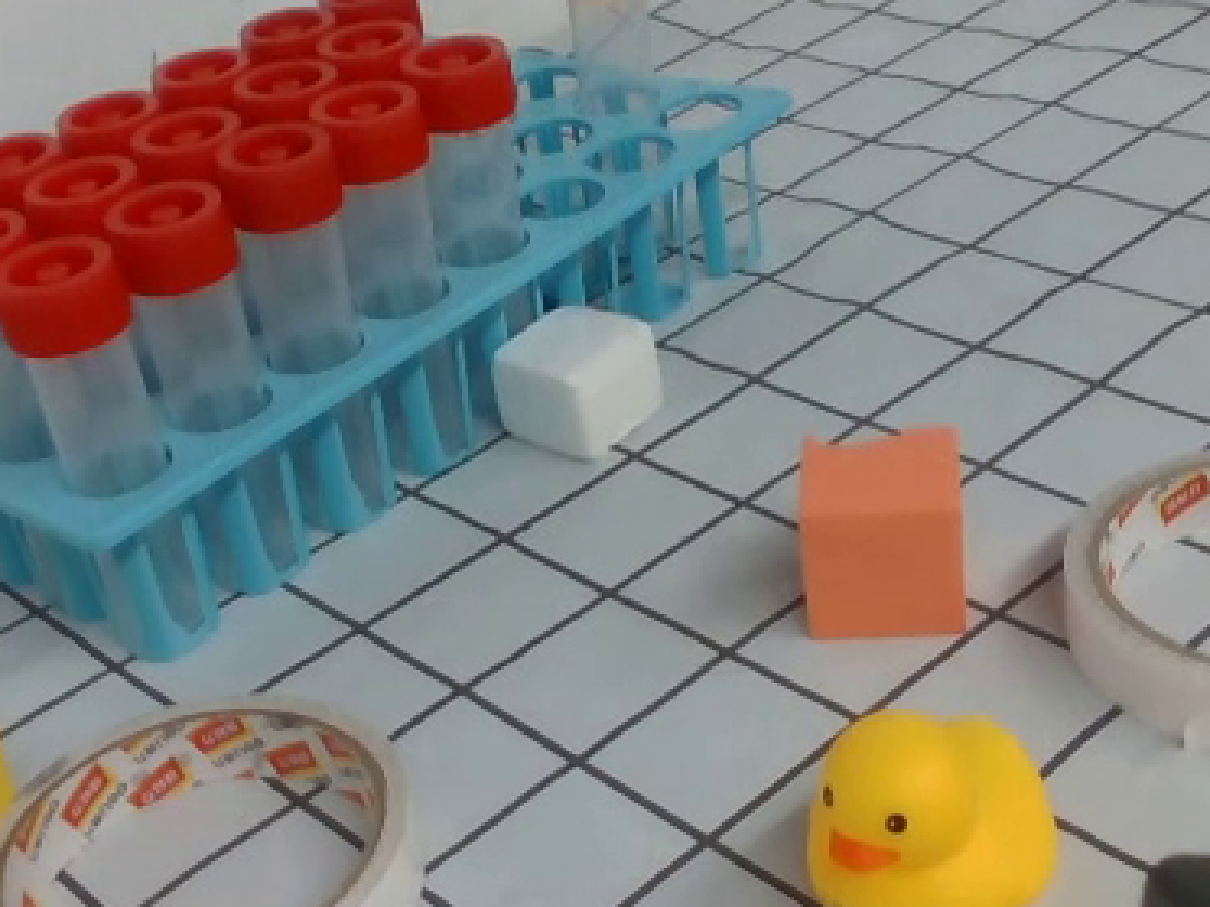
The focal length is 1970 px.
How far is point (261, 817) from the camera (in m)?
0.451
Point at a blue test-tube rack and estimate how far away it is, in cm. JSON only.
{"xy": [622, 190], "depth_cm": 58.9}
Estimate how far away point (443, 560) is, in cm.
53.3
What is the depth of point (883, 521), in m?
0.457
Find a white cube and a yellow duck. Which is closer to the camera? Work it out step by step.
White cube: at (577, 378), depth ≈ 54.5 cm
Yellow duck: at (931, 840), depth ≈ 37.7 cm
Depths: 37.7 < 54.5
Answer: yellow duck
